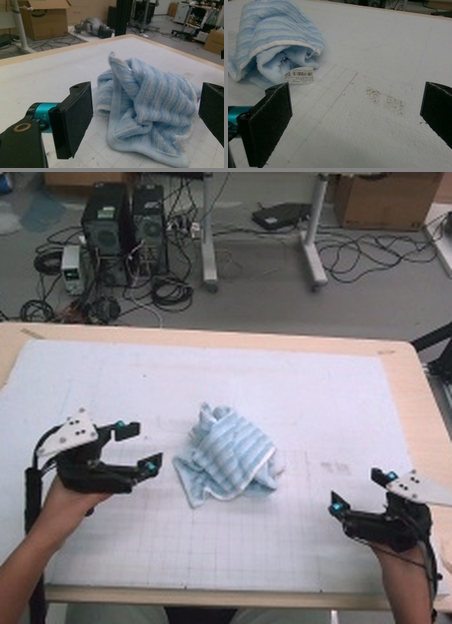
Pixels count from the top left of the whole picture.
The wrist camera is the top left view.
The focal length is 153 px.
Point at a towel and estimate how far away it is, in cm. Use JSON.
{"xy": [147, 105], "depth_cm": 20.6}
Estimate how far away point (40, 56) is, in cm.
37.1
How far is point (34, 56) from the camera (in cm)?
37.0
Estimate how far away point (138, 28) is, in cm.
325.1
